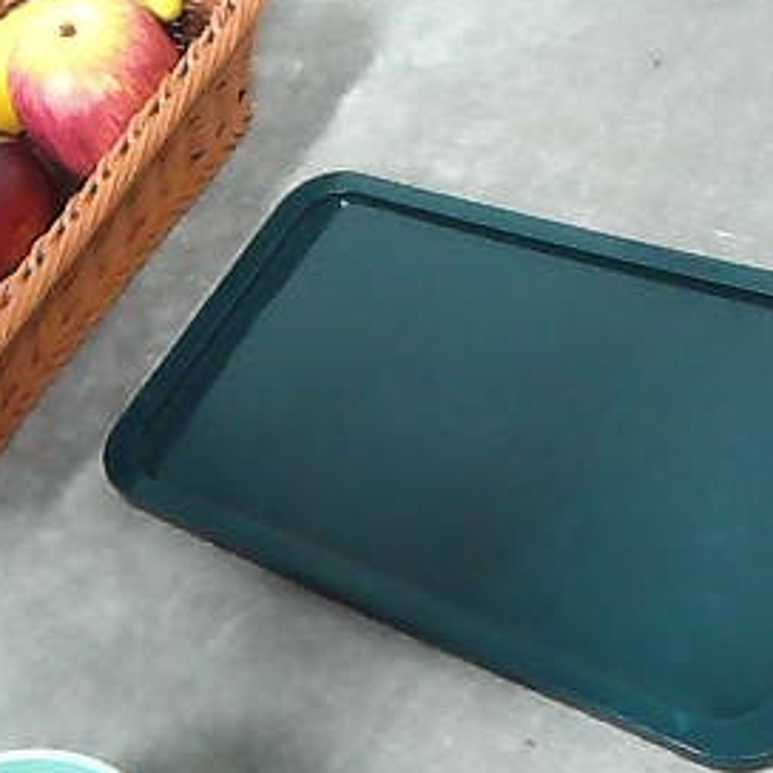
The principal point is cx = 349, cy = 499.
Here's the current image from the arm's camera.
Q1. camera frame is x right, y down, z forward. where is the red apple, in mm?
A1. (-100, -161, 490)

